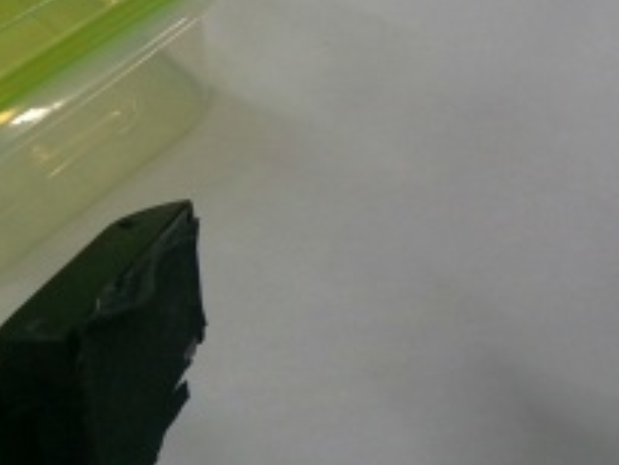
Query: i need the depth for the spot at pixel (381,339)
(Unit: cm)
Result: The spot at pixel (381,339) sits about 14.5 centimetres away.
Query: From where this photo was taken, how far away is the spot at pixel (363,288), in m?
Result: The camera is 0.152 metres from the spot at pixel (363,288).
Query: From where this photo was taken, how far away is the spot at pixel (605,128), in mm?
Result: The depth is 164 millimetres.
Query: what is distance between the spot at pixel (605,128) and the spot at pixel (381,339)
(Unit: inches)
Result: Somewhere around 3.2 inches.
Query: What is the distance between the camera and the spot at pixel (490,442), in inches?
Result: 5.1 inches, roughly.
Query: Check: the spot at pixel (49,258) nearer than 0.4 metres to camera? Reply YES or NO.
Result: YES
